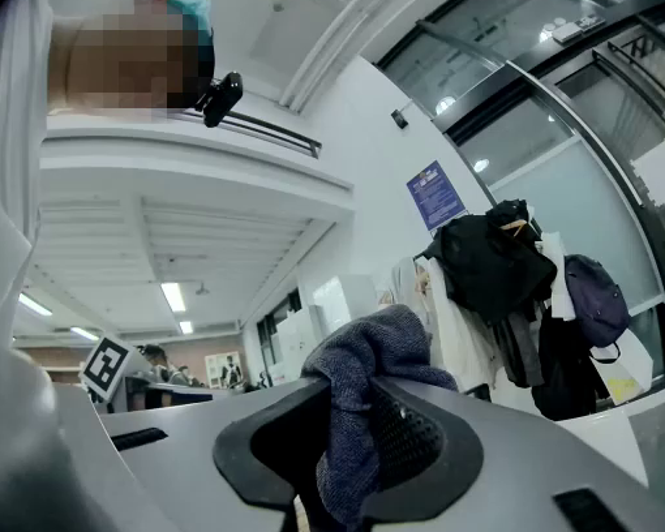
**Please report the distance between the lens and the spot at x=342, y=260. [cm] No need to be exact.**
206

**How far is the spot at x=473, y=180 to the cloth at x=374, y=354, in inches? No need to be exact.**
54

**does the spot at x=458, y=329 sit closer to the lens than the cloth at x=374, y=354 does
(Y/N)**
N

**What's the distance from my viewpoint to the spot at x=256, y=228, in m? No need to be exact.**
2.26

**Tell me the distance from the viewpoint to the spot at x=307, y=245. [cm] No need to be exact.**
252

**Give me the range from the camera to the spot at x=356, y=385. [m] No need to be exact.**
0.09

